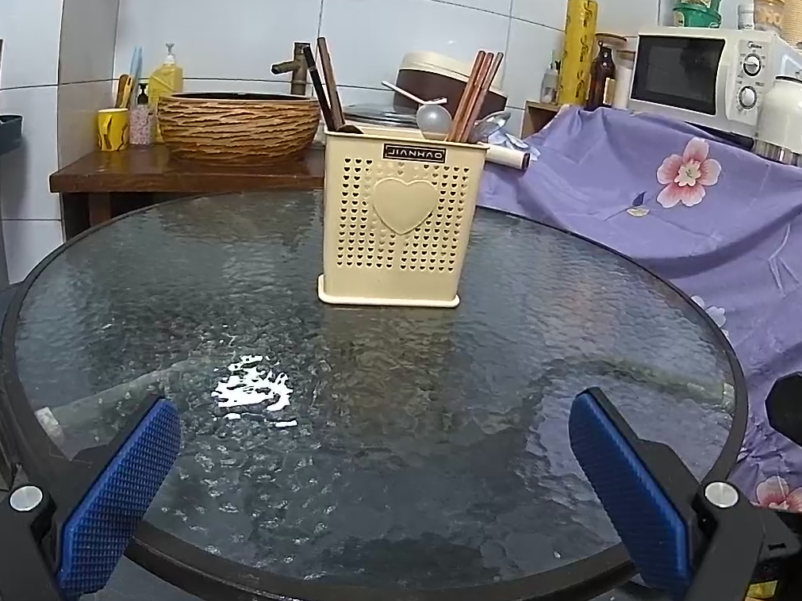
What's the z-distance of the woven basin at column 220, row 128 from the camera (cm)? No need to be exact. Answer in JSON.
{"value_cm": 92}

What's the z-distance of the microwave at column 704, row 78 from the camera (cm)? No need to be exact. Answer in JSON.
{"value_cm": 89}

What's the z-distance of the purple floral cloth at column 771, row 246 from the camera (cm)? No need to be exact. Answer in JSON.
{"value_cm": 62}

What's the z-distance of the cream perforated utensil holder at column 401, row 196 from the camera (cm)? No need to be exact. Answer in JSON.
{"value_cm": 42}

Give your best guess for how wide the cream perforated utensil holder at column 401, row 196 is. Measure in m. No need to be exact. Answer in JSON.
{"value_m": 0.13}

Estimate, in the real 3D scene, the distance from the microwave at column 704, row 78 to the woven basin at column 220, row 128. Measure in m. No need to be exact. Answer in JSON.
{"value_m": 1.09}

